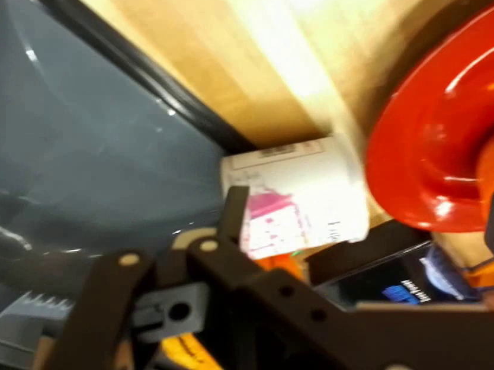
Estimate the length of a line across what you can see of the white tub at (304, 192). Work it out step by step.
True span ~ 7.3 cm
Edges: (285, 145), (305, 249)
Span in the image = sqrt((305 - 285)**2 + (249 - 145)**2) = 106 px
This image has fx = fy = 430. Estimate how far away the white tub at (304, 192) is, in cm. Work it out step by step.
Depth = focal length * true span / span in the image = 430 * 7.3 / 106 = 29.6 cm
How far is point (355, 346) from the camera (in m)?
0.07
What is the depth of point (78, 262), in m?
0.36
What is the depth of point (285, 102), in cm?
30.0
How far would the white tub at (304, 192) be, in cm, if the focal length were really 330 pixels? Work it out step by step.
Depth = focal length * true span / span in the image = 330 * 7.3 / 106 = 22.7 cm
